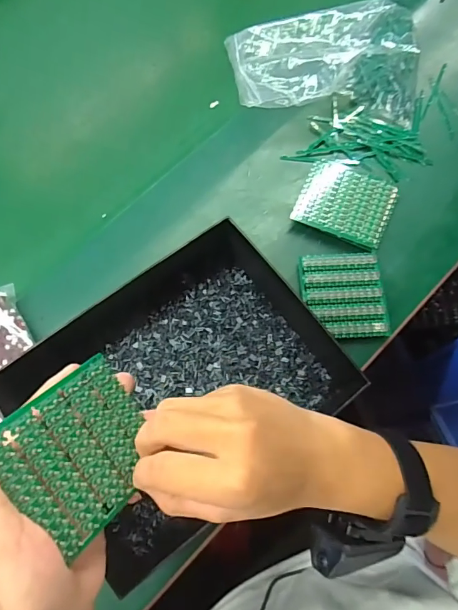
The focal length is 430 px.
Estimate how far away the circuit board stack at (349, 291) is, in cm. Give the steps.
Edges: (301, 296), (383, 296)
Actual span ~ 8.3 cm
Span in pixels = 383 - 301 = 82 px
Distance = focal length * actual span / span in pixels = 430 * 8.3 / 82 = 43.5 cm
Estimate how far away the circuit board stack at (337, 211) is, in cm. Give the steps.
Edges: (303, 184), (389, 220)
Actual span ~ 10.1 cm
Span in pixels = sqrt((389 - 303)**2 + (220 - 184)**2) = 93 px
Distance = focal length * actual span / span in pixels = 430 * 10.1 / 93 = 46.7 cm
